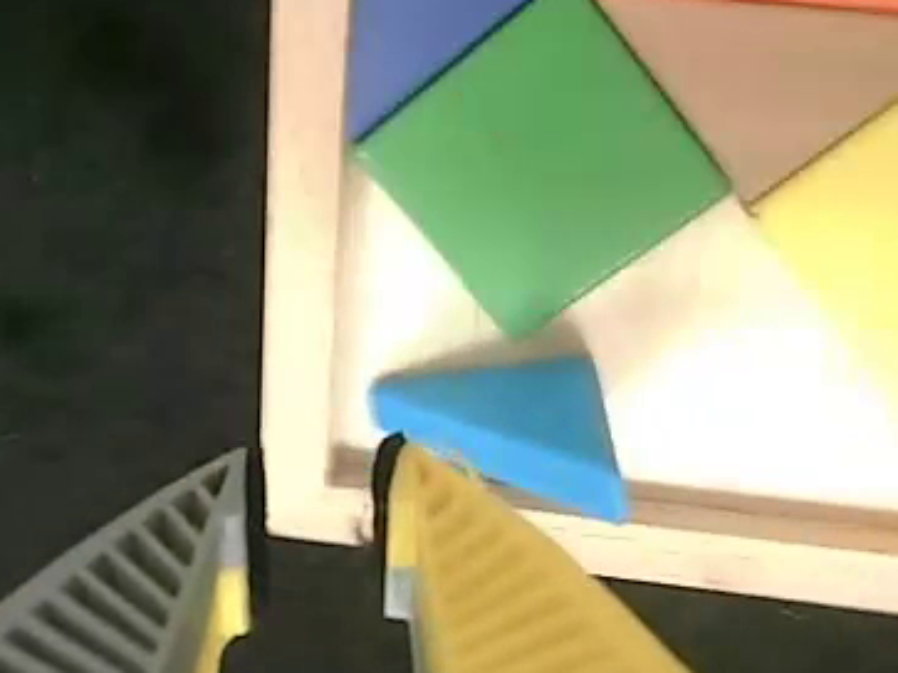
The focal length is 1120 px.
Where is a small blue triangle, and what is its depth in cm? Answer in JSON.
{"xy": [528, 421], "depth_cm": 15.9}
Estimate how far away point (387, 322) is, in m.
0.167
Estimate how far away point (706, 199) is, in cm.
15.1
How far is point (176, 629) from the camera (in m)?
0.099
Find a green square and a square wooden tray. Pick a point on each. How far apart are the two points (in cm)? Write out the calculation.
Green square: at (545, 162), depth ≈ 15.2 cm
Square wooden tray: at (797, 525), depth ≈ 17.0 cm
Difference across the image ≈ 6.7 cm
Depth difference = 17.0 - 15.2 = 1.8 cm
Straight-line distance = √(difference across the image² + depth difference²) = √(6.7² + 1.8²) = 6.9 cm
